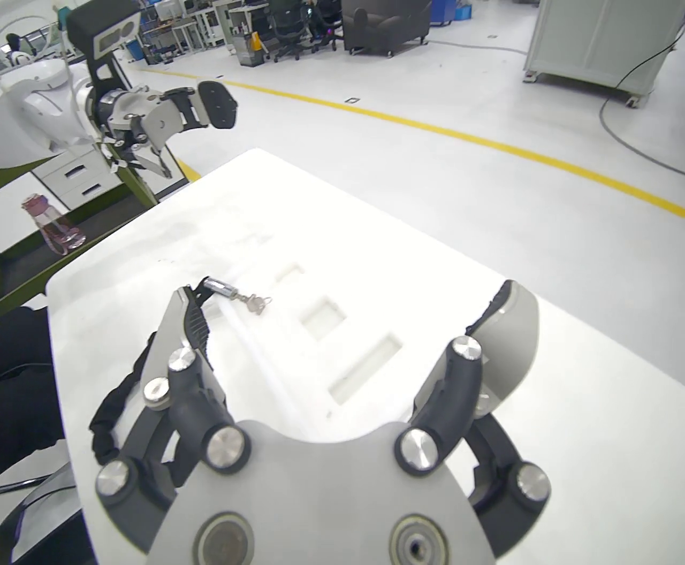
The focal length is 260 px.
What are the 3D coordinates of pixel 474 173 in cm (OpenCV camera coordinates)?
(80.1, -55.7, 138.9)

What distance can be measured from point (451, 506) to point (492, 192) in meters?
1.54

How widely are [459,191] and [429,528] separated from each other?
1.51m

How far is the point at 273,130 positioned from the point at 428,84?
1.45 m

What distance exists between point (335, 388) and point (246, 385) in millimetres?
126

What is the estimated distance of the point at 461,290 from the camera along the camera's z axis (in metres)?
0.35

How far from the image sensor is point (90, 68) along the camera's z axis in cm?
23.5

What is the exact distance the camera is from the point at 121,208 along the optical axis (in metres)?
1.00

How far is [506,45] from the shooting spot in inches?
101.68

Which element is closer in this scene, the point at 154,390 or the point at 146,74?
the point at 154,390

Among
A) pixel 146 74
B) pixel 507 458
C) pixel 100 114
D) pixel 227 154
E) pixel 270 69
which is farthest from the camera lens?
pixel 146 74

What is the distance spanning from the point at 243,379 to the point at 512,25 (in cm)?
504.3

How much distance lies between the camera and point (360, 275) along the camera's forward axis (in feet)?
1.15

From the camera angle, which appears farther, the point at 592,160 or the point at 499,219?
the point at 592,160

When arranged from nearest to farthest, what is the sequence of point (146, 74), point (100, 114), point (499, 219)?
1. point (100, 114)
2. point (499, 219)
3. point (146, 74)

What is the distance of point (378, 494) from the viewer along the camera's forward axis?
50 mm

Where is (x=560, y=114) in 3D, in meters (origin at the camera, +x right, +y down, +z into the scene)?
(1.614, -1.117, 1.634)

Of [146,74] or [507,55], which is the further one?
[146,74]

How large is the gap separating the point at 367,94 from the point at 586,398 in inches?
104.70

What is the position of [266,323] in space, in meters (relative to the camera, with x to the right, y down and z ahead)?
(-0.086, 0.067, 0.338)

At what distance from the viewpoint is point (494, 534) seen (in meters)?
0.05

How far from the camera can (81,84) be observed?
280 mm

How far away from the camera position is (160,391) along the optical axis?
77mm
